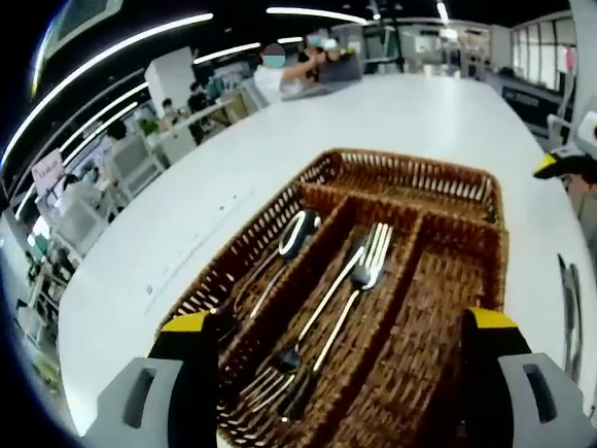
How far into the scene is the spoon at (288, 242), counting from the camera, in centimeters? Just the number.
23.9

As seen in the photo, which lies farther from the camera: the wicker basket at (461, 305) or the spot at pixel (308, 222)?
spot at pixel (308, 222)

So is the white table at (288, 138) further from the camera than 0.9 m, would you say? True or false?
False

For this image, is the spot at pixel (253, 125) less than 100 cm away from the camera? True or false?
True

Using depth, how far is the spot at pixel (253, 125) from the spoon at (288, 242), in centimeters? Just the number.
71.8

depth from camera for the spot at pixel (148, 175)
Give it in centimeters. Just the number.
173.4

